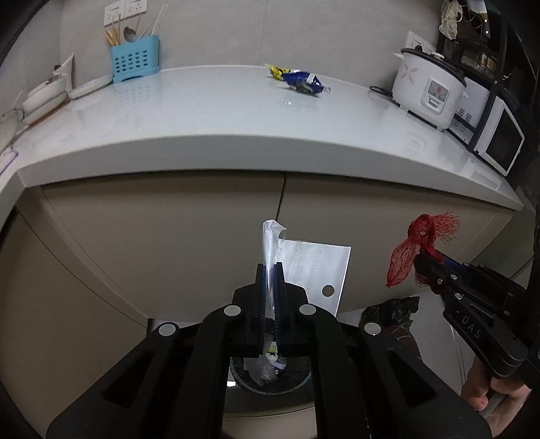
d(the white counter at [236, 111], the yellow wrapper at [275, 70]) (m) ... 0.261
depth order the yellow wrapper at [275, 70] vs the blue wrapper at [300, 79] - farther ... yellow wrapper
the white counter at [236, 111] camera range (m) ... 0.207
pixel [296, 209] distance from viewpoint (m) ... 0.274
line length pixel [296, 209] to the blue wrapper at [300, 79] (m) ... 0.217
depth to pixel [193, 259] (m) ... 0.347
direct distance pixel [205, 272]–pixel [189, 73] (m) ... 0.482
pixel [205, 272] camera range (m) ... 0.384
